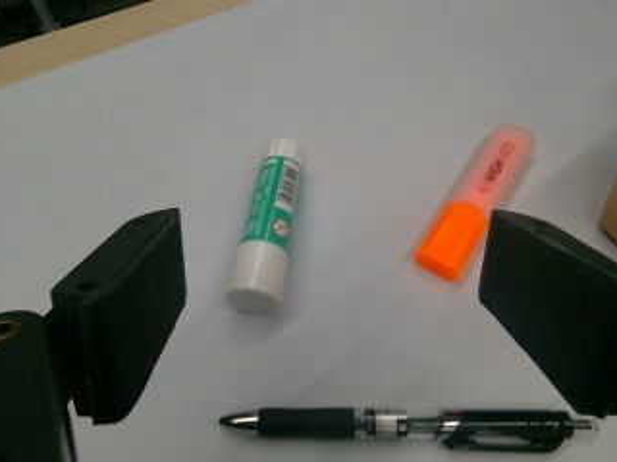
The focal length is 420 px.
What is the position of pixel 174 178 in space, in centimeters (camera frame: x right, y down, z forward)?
(-8.0, -3.2, 25.0)

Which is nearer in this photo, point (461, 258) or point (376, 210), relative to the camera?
point (461, 258)

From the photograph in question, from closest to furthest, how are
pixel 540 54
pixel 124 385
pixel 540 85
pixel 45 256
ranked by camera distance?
1. pixel 124 385
2. pixel 45 256
3. pixel 540 85
4. pixel 540 54

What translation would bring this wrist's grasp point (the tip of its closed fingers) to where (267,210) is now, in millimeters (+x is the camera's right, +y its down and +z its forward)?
(-30, -12, 94)

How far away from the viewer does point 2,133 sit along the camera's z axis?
0.271m

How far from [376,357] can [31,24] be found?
1.537m

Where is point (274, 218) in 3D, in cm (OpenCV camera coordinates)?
(-1.6, -0.6, 20.3)

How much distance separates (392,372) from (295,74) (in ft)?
0.725

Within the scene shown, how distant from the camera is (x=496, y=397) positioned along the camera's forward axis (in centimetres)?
17.9

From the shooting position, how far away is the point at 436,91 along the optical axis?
296mm

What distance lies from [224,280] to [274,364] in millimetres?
51

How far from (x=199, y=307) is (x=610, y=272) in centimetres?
17.0

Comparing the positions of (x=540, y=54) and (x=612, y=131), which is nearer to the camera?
(x=612, y=131)

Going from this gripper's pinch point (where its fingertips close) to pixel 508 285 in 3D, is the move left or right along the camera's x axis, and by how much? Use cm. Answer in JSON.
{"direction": "right", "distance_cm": 3.5}

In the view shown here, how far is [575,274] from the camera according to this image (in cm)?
7.7

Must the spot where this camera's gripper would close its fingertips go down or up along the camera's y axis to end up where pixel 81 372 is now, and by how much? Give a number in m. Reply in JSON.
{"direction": "down", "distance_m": 0.022}

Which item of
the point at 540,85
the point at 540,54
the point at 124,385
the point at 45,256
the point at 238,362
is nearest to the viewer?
the point at 124,385

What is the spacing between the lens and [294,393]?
180mm

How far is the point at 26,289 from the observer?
20.7 cm

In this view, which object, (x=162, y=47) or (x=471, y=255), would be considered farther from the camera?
(x=162, y=47)

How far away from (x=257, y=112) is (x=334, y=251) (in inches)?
4.74

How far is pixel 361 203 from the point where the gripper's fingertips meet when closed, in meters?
0.131

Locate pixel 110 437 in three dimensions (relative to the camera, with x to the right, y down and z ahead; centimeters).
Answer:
(-8.1, 8.5, 16.9)

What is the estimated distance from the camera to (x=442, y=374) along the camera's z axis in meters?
0.185

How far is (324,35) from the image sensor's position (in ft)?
1.103

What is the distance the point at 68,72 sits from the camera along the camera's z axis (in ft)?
1.009

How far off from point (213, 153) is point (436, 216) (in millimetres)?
140
